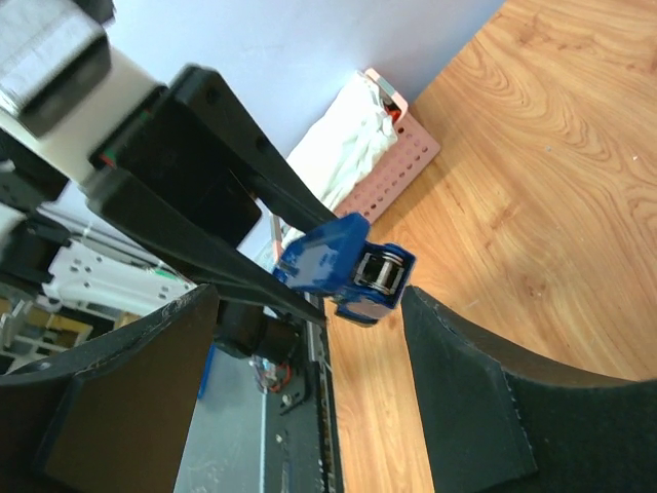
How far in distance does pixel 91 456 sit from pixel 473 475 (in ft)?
0.242

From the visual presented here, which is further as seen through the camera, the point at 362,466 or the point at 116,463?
the point at 362,466

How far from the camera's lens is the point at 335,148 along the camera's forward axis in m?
0.518

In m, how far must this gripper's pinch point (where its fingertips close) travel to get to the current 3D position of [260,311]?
0.429

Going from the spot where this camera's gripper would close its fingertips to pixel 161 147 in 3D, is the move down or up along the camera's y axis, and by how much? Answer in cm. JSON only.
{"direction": "up", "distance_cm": 6.4}

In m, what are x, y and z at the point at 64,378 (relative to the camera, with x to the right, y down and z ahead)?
(-0.043, 0.022, 0.065)

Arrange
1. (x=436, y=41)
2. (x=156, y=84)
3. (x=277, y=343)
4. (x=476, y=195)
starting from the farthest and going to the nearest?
(x=436, y=41), (x=277, y=343), (x=476, y=195), (x=156, y=84)

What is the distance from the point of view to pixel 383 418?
0.420m

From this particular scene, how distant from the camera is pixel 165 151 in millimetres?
186

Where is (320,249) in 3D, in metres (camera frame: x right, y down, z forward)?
(-0.002, 0.002, 0.176)

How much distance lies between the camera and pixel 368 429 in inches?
16.94

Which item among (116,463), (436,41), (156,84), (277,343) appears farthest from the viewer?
(436,41)

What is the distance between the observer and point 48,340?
172.59 inches

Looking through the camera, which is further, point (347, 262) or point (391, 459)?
point (391, 459)

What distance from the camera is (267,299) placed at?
21.0 centimetres

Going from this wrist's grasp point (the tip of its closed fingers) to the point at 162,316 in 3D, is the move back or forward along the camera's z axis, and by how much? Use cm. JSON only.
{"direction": "back", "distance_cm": 4.0}

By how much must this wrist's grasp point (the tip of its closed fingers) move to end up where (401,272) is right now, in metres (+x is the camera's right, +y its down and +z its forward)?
(0.036, -0.009, 0.004)

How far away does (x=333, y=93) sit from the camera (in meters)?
0.674

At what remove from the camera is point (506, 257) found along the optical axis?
0.383m

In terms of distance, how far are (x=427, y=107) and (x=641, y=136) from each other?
325 millimetres

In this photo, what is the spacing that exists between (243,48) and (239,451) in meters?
0.624

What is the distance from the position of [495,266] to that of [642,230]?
0.122 metres

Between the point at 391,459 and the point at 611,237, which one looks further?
the point at 391,459

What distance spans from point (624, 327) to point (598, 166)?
146 millimetres

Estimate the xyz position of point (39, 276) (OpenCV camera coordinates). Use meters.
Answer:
(-0.327, 0.038, 0.452)

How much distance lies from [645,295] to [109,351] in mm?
334

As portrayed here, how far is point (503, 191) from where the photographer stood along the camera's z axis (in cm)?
42.1
